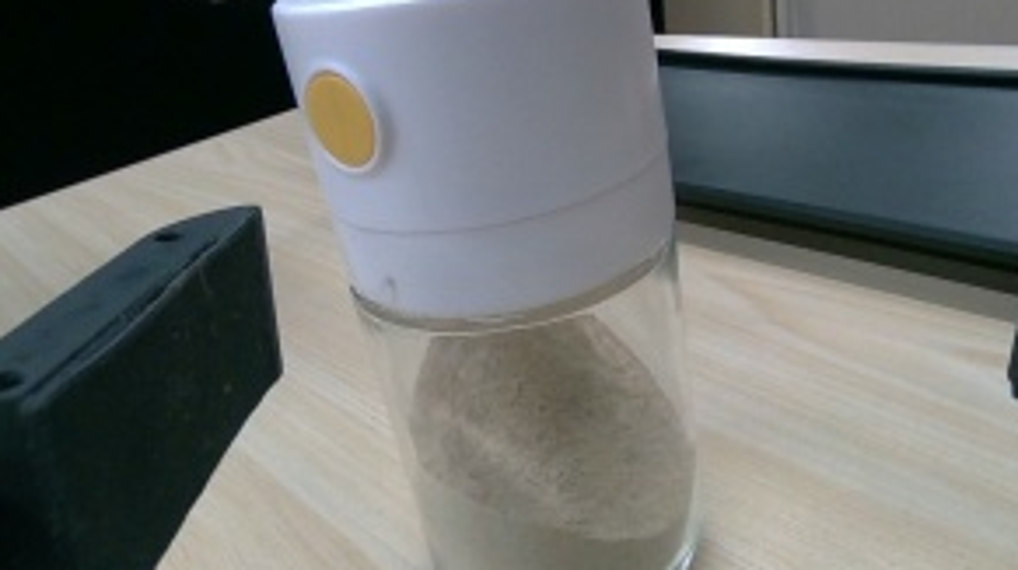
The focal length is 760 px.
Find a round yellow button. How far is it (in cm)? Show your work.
Location: (341, 117)
Endpoints: (320, 75), (365, 165)
Apparent size = sqrt((365 - 320)**2 + (165 - 75)**2) = 101 px
Actual size ~ 1.4 cm
Distance from the camera = focal length * actual size / apparent size = 760 * 1.4 / 101 = 10.5 cm
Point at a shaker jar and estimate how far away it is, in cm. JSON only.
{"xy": [474, 57], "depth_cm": 10.2}
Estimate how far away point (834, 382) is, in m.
0.209
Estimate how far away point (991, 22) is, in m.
1.423
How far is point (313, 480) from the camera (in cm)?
20.4
